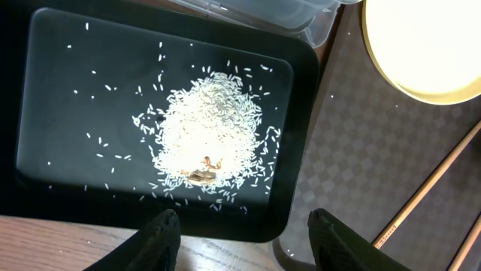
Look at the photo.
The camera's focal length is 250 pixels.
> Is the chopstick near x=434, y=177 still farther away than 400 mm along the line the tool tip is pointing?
No.
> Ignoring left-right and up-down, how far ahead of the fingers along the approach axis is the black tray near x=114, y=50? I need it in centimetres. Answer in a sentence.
Moving straight along its axis, the tool tip reaches the level of the black tray near x=114, y=50 after 16.4 cm.
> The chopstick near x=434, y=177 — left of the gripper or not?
No.
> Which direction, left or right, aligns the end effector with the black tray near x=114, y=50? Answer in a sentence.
In the photo, the black tray near x=114, y=50 is found to the left of the gripper.
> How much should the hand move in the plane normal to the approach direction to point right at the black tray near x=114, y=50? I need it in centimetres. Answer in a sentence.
The alignment correction needed for the black tray near x=114, y=50 in gripper coordinates is 11.8 cm to the left and 4.5 cm up.
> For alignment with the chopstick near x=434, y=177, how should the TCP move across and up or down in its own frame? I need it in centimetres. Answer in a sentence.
To center the chopstick near x=434, y=177 on the tool axis, the gripper moves 22.5 cm to the right and 9.5 cm down.
